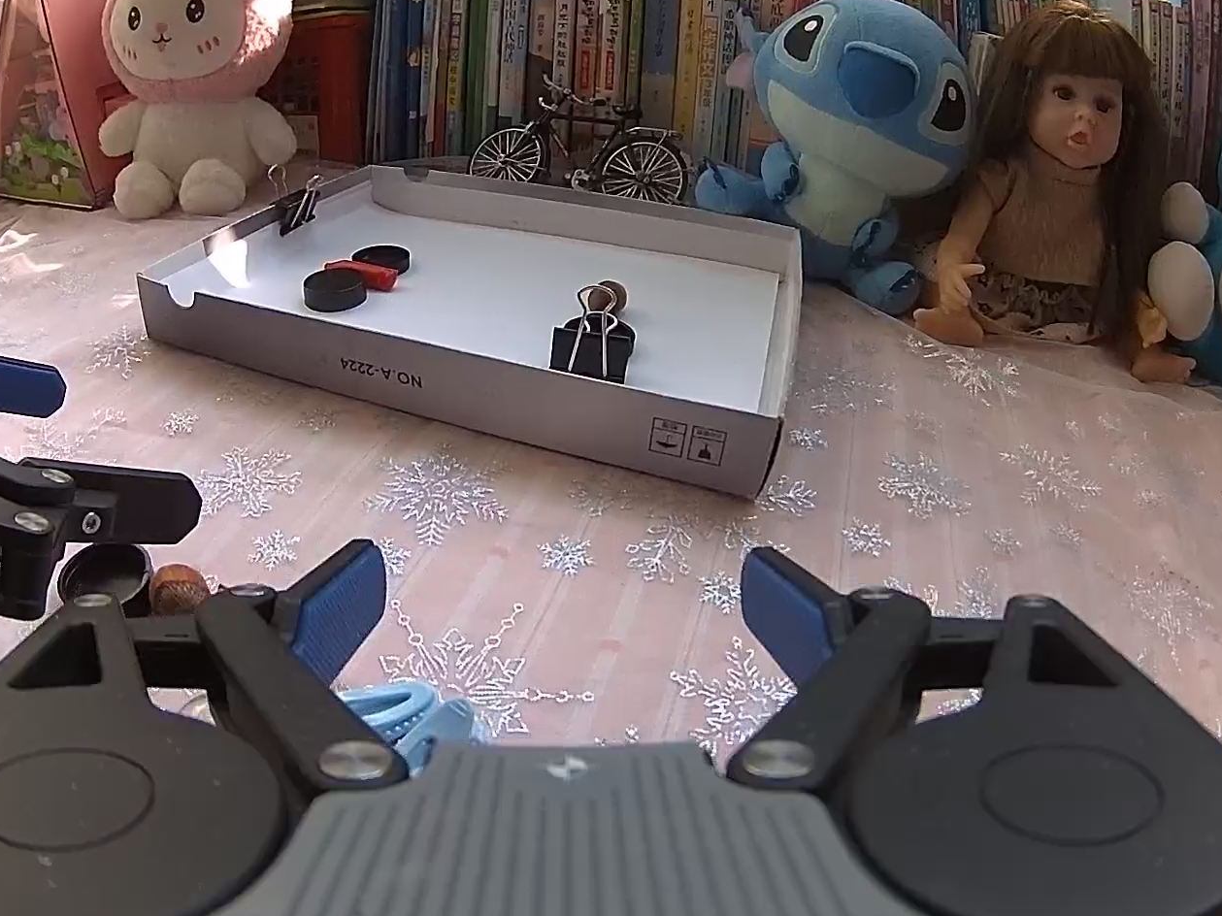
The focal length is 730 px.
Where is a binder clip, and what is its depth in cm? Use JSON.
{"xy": [591, 344], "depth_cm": 31.1}
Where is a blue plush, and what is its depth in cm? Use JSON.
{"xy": [861, 86], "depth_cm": 36.6}
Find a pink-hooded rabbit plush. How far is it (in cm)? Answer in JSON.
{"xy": [198, 12], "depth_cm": 42.4}
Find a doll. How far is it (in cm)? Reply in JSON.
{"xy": [1055, 226], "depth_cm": 37.5}
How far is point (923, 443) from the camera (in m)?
0.290
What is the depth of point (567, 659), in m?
0.193
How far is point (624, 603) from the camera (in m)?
0.213
